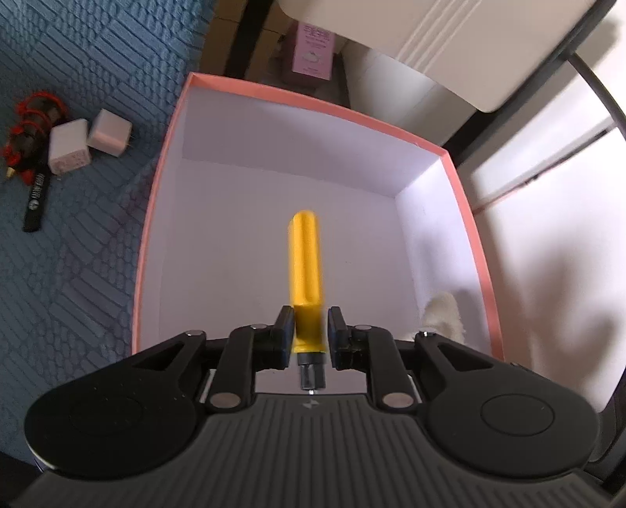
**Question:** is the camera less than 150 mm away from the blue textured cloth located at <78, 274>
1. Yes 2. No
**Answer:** 2

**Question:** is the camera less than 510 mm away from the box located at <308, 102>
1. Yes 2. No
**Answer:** 1

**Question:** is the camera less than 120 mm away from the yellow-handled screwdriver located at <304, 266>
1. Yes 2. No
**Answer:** 2

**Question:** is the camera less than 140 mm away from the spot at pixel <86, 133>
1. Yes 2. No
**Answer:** 2

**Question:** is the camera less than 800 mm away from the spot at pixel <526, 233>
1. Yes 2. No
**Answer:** 1

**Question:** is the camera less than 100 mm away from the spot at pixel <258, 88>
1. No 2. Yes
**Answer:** 1

